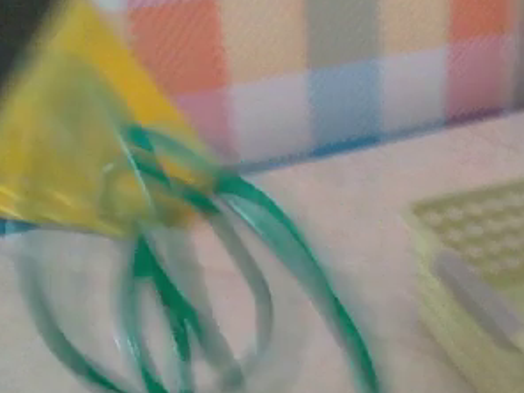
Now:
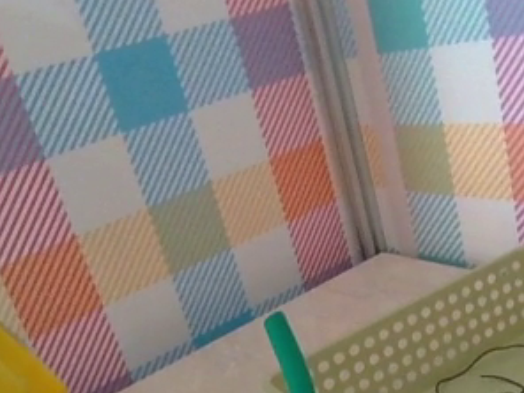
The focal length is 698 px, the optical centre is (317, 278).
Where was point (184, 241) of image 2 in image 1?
[332, 35]
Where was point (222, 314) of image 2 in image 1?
[350, 129]
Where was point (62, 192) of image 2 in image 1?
out of view
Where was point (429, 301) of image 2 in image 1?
out of view
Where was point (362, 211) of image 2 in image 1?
out of view
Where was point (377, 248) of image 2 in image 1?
out of view
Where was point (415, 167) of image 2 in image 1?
out of view
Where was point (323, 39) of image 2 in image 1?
out of view
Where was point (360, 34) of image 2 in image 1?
out of view
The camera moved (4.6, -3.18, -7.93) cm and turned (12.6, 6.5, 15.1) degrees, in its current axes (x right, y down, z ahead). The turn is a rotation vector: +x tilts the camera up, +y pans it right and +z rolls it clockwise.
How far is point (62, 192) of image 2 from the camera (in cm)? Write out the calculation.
In image 1: out of view, so can't triangulate
Depth by eye ≈ 73.7 cm
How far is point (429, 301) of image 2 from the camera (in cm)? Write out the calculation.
In image 1: out of view, so can't triangulate
Depth by eye ≈ 58.2 cm
